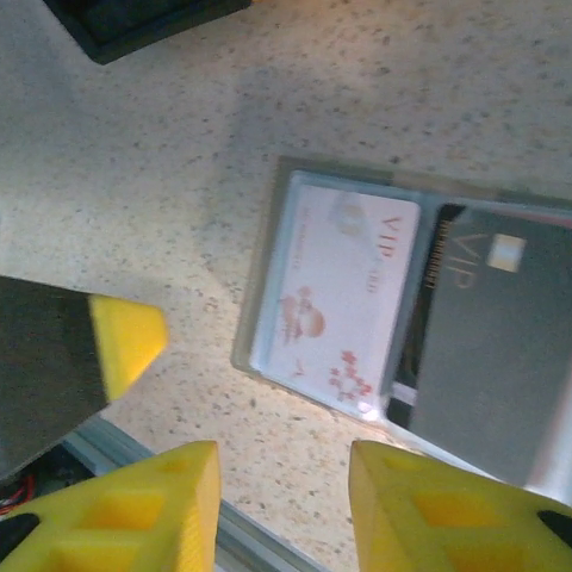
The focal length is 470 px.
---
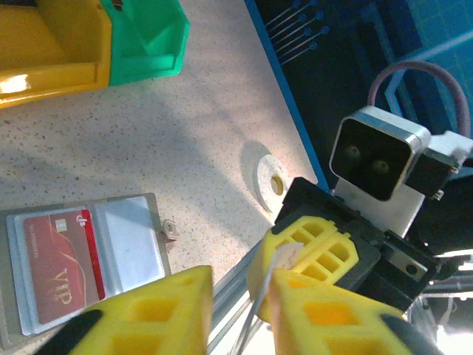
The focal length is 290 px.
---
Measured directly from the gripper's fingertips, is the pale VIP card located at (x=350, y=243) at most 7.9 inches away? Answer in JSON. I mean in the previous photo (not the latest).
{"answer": true}
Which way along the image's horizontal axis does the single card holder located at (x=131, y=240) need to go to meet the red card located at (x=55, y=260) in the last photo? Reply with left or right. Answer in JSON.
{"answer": "left"}
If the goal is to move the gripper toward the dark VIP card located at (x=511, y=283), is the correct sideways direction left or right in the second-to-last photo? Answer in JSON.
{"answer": "right"}
